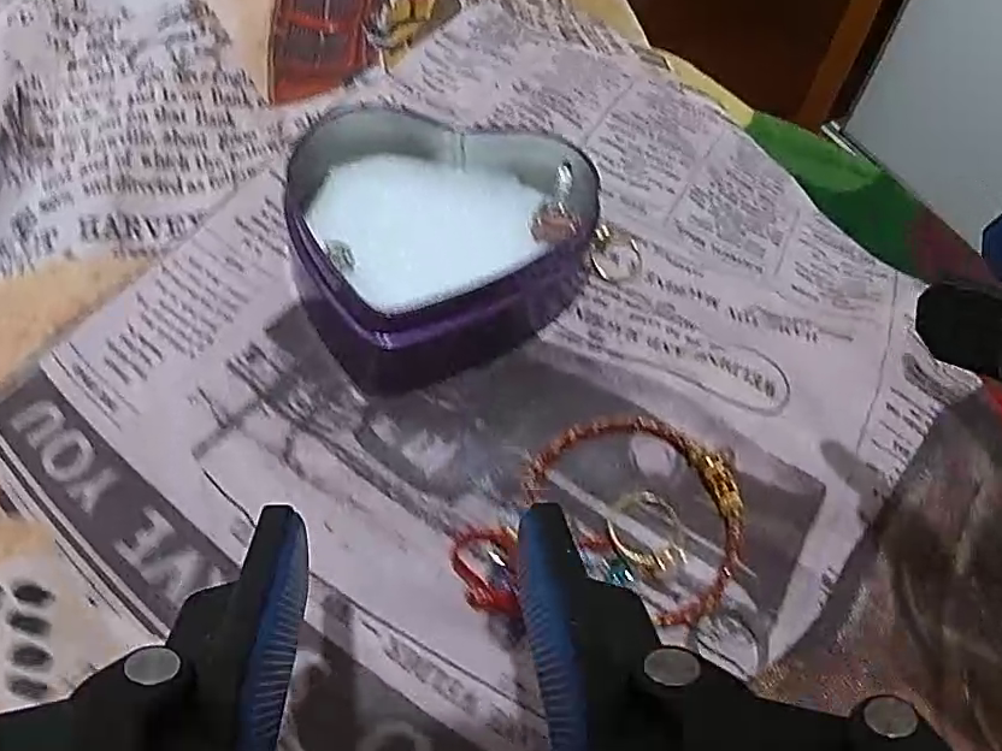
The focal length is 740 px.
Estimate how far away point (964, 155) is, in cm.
92.7
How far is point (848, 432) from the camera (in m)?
0.19
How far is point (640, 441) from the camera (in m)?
0.19
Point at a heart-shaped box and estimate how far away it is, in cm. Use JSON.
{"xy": [389, 350], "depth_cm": 19.5}
